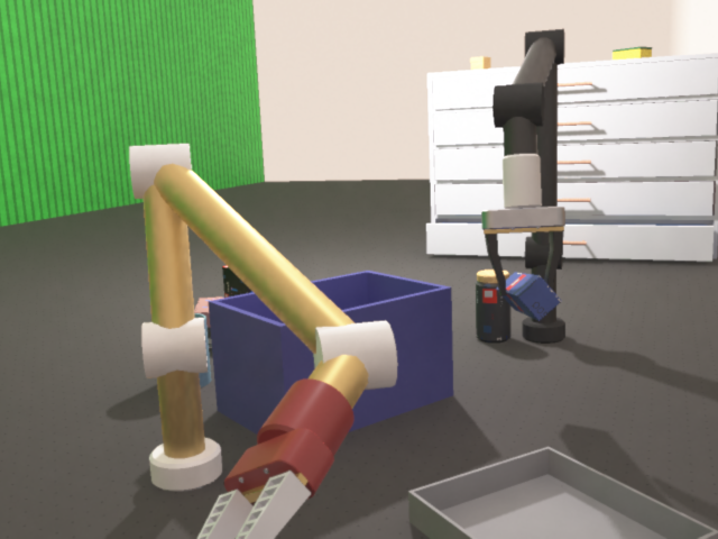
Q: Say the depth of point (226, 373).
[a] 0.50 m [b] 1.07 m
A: b
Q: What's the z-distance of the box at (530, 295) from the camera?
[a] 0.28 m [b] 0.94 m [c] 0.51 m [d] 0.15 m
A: b
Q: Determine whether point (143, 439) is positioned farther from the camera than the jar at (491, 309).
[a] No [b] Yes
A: a
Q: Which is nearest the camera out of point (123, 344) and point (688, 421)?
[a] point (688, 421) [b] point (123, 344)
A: a
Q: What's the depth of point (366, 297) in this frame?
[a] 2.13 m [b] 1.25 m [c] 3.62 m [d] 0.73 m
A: b
